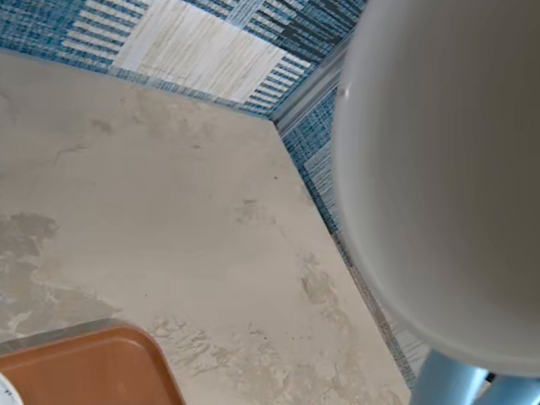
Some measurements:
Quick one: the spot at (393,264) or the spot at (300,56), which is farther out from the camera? spot at (300,56)
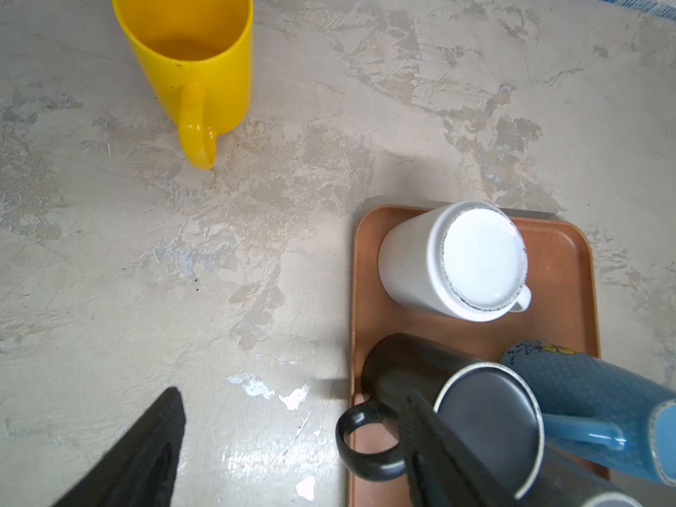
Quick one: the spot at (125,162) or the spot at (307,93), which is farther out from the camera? spot at (307,93)
